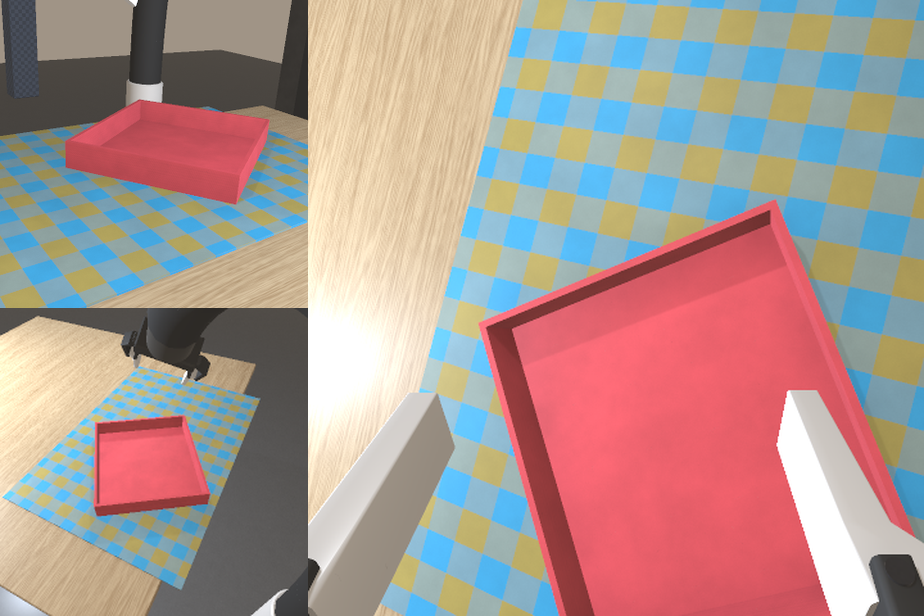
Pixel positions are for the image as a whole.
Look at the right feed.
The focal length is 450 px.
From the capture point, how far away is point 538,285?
40.3 cm

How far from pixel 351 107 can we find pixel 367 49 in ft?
0.21

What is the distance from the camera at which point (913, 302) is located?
303 mm

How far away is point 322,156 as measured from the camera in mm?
503

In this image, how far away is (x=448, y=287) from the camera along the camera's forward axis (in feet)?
1.42

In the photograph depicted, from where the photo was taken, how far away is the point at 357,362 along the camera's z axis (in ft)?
1.52

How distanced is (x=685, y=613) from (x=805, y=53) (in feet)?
1.45

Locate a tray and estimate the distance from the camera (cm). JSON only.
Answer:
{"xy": [677, 426], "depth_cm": 34.9}

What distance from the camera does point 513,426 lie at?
353 mm

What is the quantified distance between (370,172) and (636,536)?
435mm

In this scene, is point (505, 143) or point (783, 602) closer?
point (783, 602)

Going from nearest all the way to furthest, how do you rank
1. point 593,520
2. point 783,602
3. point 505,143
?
point 783,602 < point 593,520 < point 505,143

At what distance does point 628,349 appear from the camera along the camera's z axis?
36.7cm

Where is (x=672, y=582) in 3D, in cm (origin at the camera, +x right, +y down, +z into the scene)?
(4.3, 21.0, 34.0)

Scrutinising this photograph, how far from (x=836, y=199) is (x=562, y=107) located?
25.0 centimetres

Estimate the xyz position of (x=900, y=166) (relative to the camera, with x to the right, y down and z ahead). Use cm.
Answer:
(20.9, -10.4, 31.3)

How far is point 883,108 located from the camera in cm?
32.0
